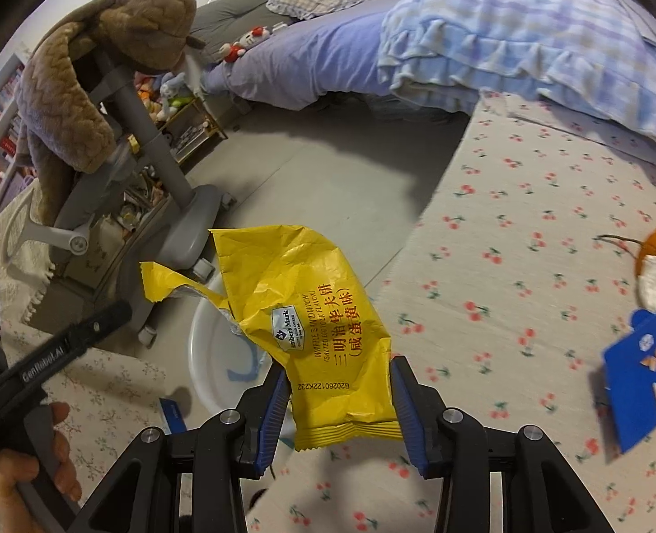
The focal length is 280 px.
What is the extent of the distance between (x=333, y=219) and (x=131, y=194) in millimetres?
1232

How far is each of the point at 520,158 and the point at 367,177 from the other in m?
0.55

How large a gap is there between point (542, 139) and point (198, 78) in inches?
68.57

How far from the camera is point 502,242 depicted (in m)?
0.18

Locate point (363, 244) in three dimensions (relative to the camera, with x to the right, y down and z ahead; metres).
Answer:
(0.079, -0.051, 0.626)

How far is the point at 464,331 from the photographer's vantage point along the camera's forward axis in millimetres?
160

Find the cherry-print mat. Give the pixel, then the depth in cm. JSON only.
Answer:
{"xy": [519, 193], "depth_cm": 19.1}

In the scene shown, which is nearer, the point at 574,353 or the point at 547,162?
the point at 574,353

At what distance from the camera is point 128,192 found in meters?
1.19

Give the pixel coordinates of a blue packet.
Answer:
[645, 382]

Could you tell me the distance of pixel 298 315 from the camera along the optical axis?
111mm

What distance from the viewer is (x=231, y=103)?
1.46 metres

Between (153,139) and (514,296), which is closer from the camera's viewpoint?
(514,296)

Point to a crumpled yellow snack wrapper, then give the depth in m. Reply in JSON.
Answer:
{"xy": [311, 319], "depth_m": 0.111}

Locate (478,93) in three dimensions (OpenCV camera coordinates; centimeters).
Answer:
(22.7, -27.7, 32.6)

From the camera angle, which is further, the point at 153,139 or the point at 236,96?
the point at 236,96

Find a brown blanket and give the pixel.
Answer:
[59, 104]

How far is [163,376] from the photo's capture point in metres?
0.51

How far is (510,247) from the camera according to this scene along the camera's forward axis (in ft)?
0.57

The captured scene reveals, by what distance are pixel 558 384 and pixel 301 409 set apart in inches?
6.06

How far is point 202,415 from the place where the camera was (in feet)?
1.85
